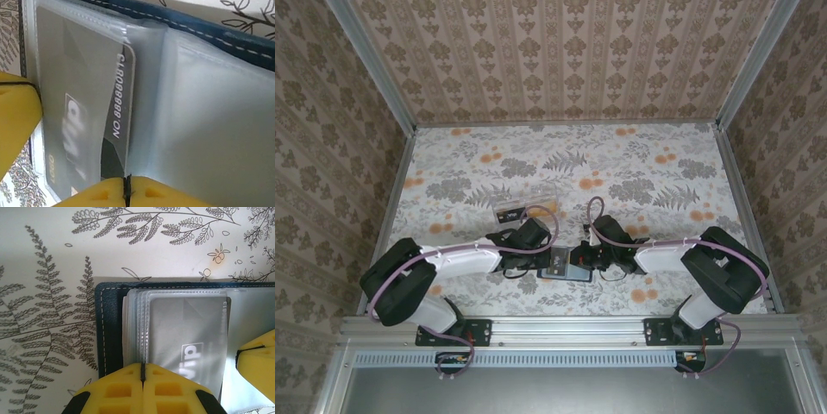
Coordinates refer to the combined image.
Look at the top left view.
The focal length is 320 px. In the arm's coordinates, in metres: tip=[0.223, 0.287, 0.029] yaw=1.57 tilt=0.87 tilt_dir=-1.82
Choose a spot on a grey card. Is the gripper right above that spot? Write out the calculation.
Grey card: pixel (74, 96)
Where the gripper would land: (161, 175)
Offset right in the picture ≈ -0.036 m
Offset up in the picture ≈ 0.019 m
Picture right, in the arm's axes = (cos(yaw), sin(yaw)) = (cos(1.57), sin(1.57)) = (0.001, 1.000)
Picture up, in the arm's axes = (-sin(yaw), cos(yaw)) = (-1.000, 0.001)
Move = offset right · picture right + offset up · picture up = -0.036 · (0.001, 1.000) + 0.019 · (-1.000, 0.001) = (-0.019, -0.036) m
Target = tip + move = (0.223, 0.287) + (-0.019, -0.036) = (0.204, 0.251) m
Length of the move = √((-0.019)² + (-0.036)²) = 0.041 m
Lined up (within 0.02 m)? 0.041 ≥ 0.02, so no
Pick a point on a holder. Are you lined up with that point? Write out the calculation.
Holder: pixel (269, 50)
Where the gripper would land: (161, 175)
Offset right in the picture ≈ 0.030 m
Offset up in the picture ≈ 0.044 m
Picture right, in the arm's axes = (cos(yaw), sin(yaw)) = (cos(1.57), sin(1.57)) = (0.001, 1.000)
Picture up, in the arm's axes = (-sin(yaw), cos(yaw)) = (-1.000, 0.001)
Move = offset right · picture right + offset up · picture up = 0.030 · (0.001, 1.000) + 0.044 · (-1.000, 0.001) = (-0.044, 0.030) m
Target = tip + move = (0.223, 0.287) + (-0.044, 0.030) = (0.179, 0.317) m
Length of the move = √((-0.044)² + 0.030²) = 0.053 m
Lined up (within 0.02 m)? 0.053 ≥ 0.02, so no
